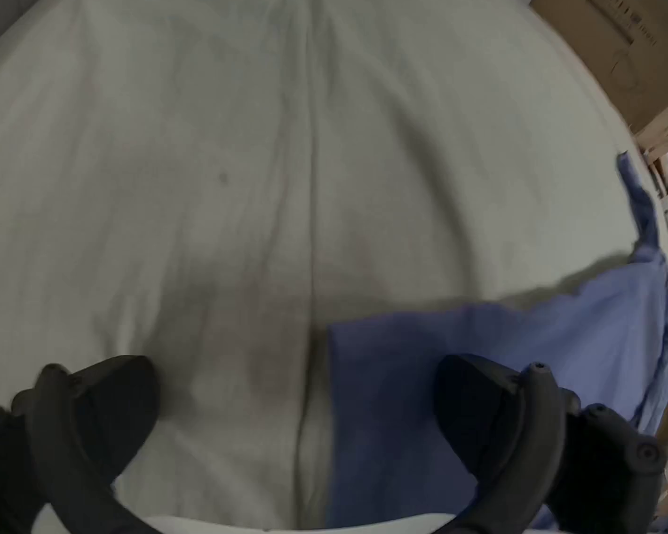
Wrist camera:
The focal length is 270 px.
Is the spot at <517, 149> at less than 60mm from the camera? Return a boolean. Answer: False
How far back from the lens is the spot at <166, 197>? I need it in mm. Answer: 88mm.
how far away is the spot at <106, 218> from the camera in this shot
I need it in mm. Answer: 81mm.
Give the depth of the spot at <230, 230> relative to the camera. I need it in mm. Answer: 91mm.
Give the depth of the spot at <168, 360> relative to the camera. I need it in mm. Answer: 79mm.
